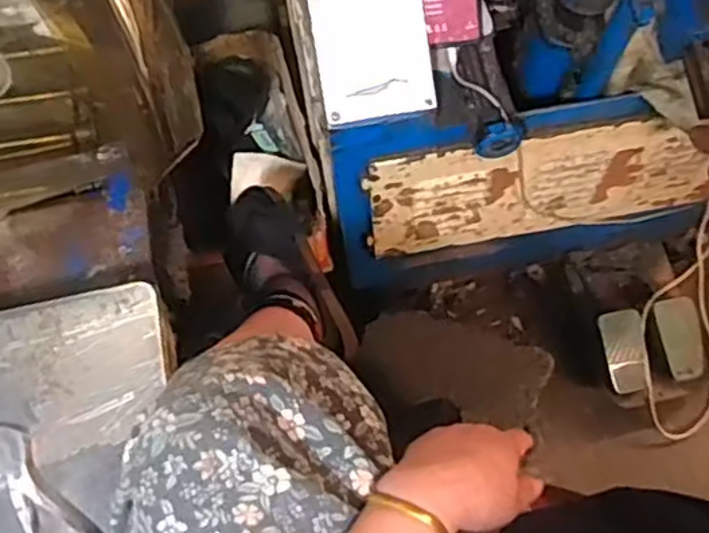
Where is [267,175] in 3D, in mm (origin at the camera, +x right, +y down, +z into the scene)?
(-127, -134, 1155)

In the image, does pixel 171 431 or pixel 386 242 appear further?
pixel 386 242

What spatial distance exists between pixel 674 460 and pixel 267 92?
1.028 meters

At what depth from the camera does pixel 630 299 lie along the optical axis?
1.428m

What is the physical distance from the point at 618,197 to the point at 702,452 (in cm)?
59.1

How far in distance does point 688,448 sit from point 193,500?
1242 millimetres

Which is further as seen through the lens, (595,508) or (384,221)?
(384,221)

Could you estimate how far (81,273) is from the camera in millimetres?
768

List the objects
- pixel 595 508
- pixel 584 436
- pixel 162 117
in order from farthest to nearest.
pixel 584 436
pixel 162 117
pixel 595 508

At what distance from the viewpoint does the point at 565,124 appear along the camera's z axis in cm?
97.0

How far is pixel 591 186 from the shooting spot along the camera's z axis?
1.123 metres

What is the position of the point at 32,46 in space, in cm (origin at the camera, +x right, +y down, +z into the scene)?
(-22.7, -15.6, 56.9)

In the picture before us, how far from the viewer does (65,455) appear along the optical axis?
629 mm

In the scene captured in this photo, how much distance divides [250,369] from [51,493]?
20.2 centimetres

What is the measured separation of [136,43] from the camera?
66.7 cm

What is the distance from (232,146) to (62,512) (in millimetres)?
667

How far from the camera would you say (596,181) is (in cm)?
110.6

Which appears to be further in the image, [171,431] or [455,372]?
[455,372]

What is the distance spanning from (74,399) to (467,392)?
71.9 cm

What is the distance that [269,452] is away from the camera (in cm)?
49.9

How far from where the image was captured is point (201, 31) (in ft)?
4.697

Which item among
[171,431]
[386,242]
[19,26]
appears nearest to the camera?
[171,431]

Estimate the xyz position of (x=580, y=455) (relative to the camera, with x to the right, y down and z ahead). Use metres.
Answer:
(0.398, 0.332, 1.347)
